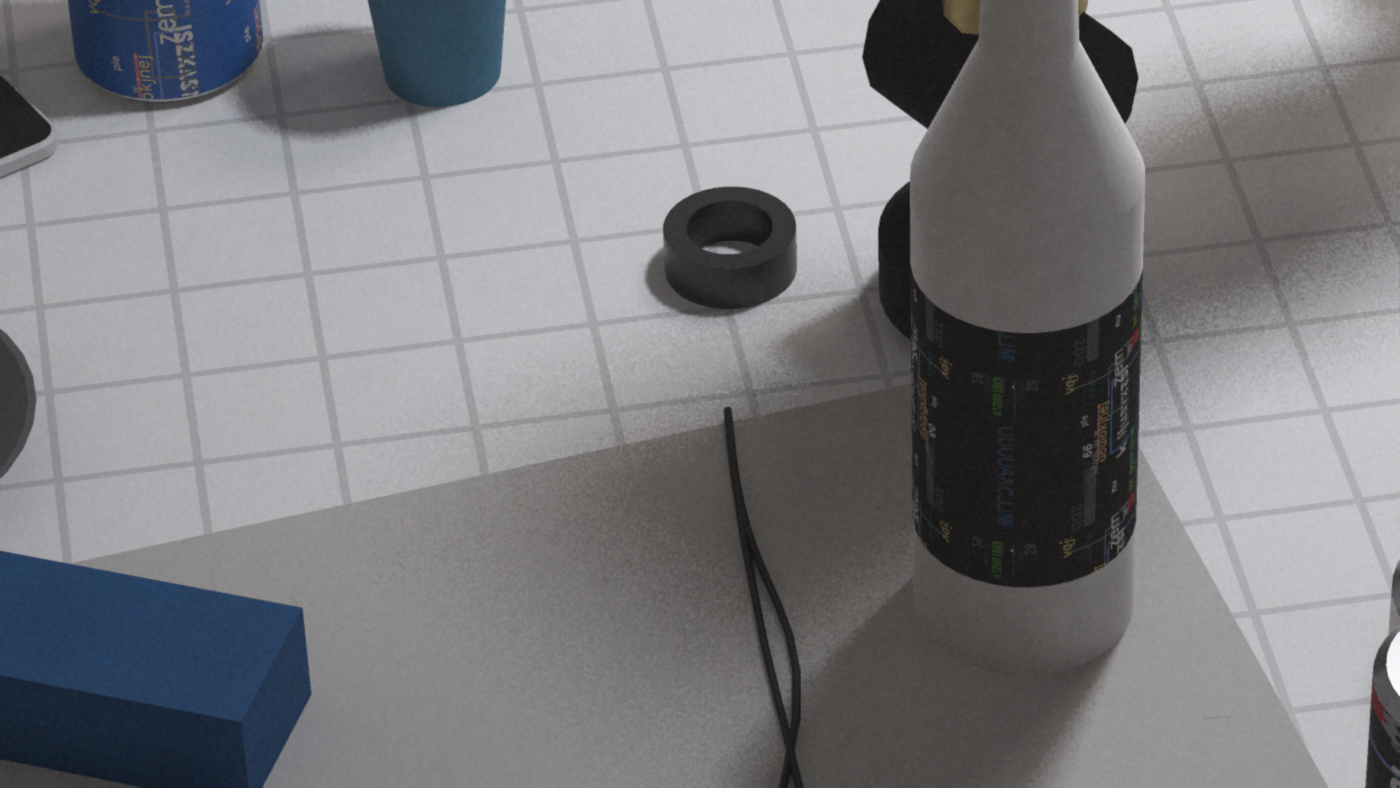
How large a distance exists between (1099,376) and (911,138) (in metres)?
0.328

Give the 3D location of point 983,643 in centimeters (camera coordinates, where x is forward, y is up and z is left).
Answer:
(185.8, -8.4, -9.6)

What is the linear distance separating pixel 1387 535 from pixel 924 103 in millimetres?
222

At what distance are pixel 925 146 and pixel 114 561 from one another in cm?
34.7

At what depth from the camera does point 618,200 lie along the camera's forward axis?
2075mm

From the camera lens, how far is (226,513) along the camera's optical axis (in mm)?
1943

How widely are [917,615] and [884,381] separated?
0.131m

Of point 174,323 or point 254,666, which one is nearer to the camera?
point 254,666

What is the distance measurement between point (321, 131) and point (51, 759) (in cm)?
36.2

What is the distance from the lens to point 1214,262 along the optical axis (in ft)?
6.677

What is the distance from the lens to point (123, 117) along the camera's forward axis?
2125 mm

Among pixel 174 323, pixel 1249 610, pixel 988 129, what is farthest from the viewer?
pixel 174 323

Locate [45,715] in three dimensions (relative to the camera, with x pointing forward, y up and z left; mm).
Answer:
(1826, -107, 218)

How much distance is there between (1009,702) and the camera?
185.3cm

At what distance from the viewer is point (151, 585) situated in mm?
1852

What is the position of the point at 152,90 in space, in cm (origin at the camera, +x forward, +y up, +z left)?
(212.2, 11.7, 21.2)

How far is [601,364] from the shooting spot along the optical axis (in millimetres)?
2001

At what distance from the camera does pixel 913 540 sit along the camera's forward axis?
1871 mm

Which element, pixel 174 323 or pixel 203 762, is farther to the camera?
pixel 174 323

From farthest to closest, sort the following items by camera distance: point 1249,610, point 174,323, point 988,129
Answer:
point 174,323, point 1249,610, point 988,129

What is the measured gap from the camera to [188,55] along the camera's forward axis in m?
2.114

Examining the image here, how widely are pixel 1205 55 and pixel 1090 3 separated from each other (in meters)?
0.056
